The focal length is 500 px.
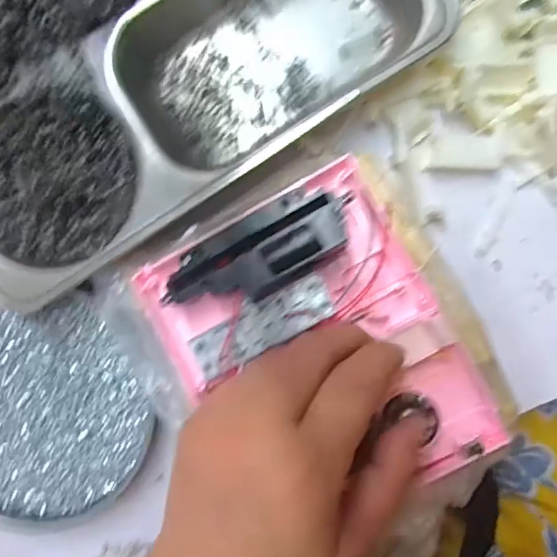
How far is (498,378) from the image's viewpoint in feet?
0.81

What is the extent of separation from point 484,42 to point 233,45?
0.14 m

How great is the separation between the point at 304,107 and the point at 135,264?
13.0 cm

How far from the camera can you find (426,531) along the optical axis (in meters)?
0.26

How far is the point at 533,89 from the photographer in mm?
264

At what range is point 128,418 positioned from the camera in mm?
290

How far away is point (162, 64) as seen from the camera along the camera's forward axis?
293 millimetres

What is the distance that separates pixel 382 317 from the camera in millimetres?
266

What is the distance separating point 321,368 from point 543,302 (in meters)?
0.16

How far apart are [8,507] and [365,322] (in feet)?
0.76

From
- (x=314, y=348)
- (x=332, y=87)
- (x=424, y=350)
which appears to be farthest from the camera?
(x=332, y=87)

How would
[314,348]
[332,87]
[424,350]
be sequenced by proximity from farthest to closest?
[332,87] > [424,350] > [314,348]

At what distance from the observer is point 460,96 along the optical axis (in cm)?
26.8

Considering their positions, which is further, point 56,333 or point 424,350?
point 56,333

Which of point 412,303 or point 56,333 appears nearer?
point 412,303

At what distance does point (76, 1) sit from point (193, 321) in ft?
0.58

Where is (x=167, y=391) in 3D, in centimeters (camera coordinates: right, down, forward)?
(-5.9, 6.0, 27.0)

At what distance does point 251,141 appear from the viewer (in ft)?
0.96

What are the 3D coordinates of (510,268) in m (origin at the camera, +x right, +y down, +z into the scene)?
(0.132, -0.006, 0.288)

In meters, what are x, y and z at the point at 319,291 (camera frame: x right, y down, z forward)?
(0.021, 0.007, 0.258)

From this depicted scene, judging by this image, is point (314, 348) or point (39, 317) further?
point (39, 317)

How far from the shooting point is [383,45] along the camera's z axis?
28.7 cm

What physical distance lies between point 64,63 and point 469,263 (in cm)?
24.7
